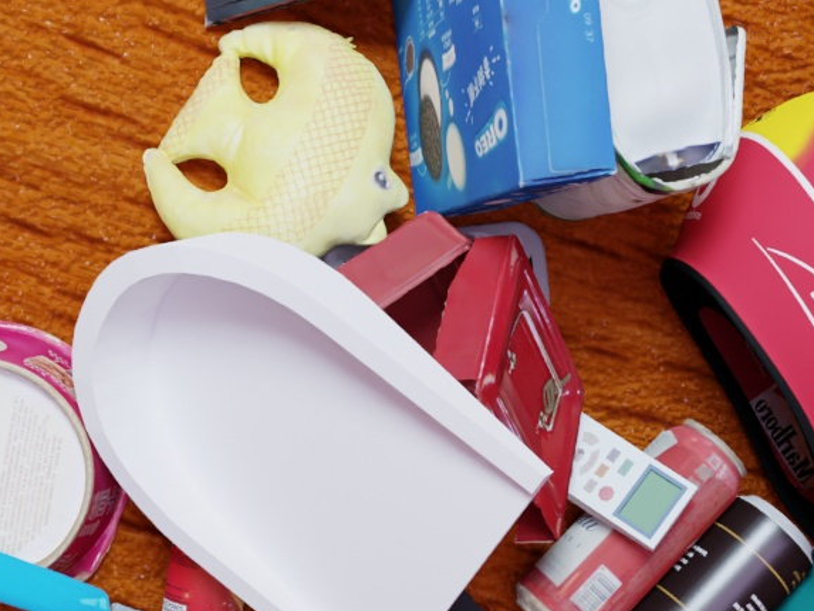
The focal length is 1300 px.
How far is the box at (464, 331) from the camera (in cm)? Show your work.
Edge pixels: (349, 245), (552, 542)
Physical size parallel to the image plane ≈ 21.7 cm
Size in pixels = √((552 - 349)² + (542 - 245)²) = 360 px
Distance = focal length · physical size / size in pixels = 1300 · 21.7 / 360 = 78.4 cm
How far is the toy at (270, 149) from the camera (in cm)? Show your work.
Edge pixels: (148, 189), (408, 189)
Physical size parallel to the image plane ≈ 16.2 cm
Size in pixels = 408 - 148 = 260 px
Distance = focal length · physical size / size in pixels = 1300 · 16.2 / 260 = 81.0 cm
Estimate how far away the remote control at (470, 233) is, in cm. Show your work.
Edge pixels: (320, 256), (550, 293)
Physical size parallel to the image plane ≈ 15.2 cm
Size in pixels = √((550 - 320)² + (293 - 256)²) = 233 px
Distance = focal length · physical size / size in pixels = 1300 · 15.2 / 233 = 84.8 cm
